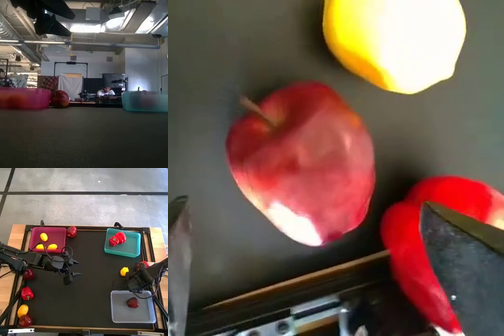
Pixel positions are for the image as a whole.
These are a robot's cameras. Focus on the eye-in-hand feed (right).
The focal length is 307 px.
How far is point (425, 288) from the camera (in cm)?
16.7
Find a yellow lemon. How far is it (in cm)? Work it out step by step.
Position in the image: (396, 42)
Edges: (328, 47), (461, 47)
Span in pixels = 461 − 328 = 133 px
Real span ≈ 5.8 cm
Depth = focal length × real span ÷ span in pixels = 307 × 5.8 ÷ 133 = 13.4 cm
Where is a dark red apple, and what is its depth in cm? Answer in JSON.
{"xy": [302, 160], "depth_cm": 12.3}
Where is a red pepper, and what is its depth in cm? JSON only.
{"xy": [407, 239], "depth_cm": 17.2}
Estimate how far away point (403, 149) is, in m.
0.193
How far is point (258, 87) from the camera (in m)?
0.158
